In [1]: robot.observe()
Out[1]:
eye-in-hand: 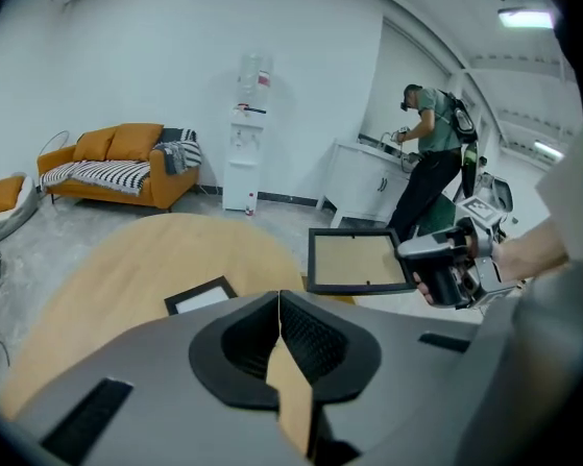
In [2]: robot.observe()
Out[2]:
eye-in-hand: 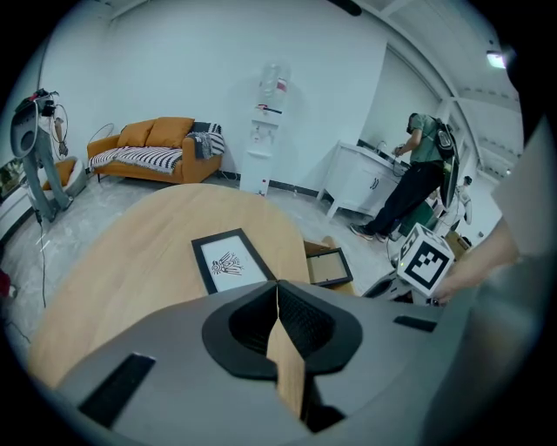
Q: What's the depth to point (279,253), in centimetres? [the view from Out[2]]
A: ~29 cm
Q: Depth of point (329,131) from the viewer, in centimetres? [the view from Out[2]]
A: ~130 cm
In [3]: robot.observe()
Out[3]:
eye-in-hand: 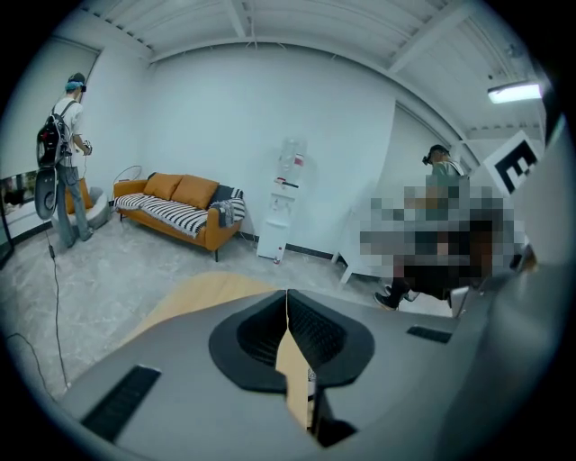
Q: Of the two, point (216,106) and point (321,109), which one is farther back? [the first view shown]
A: Point (321,109)
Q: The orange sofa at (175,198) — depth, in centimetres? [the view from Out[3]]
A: ~134 cm
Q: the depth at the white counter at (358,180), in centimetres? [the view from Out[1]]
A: ~124 cm
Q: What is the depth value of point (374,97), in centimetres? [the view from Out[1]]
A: ~132 cm
